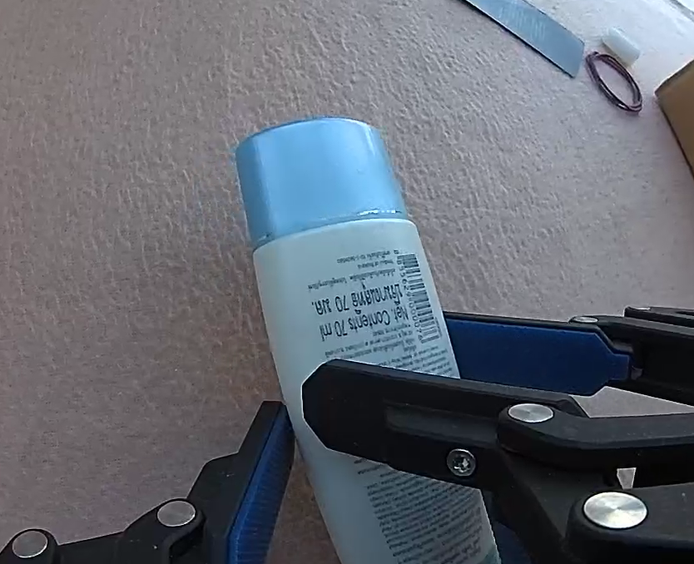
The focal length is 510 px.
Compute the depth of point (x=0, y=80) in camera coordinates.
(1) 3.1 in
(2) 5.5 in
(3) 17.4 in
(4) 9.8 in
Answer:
(2)
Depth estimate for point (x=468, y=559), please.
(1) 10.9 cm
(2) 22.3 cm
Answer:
(1)
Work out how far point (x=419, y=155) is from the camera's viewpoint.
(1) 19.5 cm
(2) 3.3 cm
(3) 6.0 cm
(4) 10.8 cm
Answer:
(1)
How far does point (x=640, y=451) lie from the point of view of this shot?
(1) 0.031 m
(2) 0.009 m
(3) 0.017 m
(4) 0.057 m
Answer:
(4)
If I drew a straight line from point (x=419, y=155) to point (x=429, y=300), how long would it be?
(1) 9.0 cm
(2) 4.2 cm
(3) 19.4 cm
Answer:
(1)
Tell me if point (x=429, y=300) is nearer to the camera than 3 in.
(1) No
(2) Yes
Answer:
(1)
